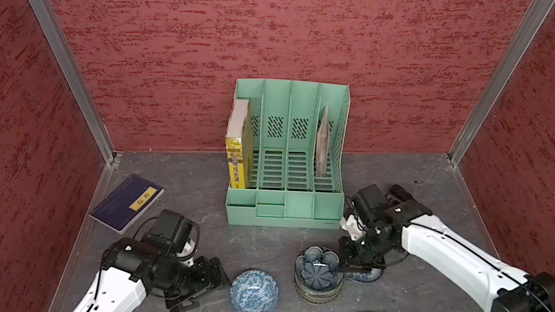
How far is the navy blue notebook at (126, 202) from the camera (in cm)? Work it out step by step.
Edge pixels: (102, 226), (149, 179)
Real size ~ 19.6 cm
Size in pixels = sqrt((149 - 102)**2 + (226 - 179)**2) = 66 px
Focal length ~ 360 px
Depth = focal length * real size / size in pixels = 360 * 19.6 / 66 = 106.9 cm
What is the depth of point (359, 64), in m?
1.005
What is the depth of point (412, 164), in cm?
121.6
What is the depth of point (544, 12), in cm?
87.3
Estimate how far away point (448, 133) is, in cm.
120.9
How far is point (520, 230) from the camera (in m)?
0.967
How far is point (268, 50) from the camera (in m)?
0.976
